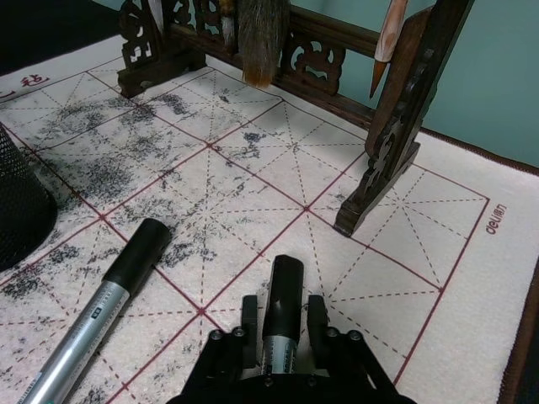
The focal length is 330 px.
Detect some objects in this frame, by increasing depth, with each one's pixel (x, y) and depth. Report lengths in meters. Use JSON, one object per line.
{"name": "calligraphy brush", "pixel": [393, 21], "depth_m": 0.167}
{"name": "calligraphy brush", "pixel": [263, 24], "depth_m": 0.201}
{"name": "black mesh pen holder", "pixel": [28, 210], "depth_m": 0.202}
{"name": "white felt calligraphy mat", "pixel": [436, 279], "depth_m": 0.204}
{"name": "dark wooden brush stand", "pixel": [315, 49], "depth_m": 0.228}
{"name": "calligraphy brush", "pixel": [227, 19], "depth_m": 0.241}

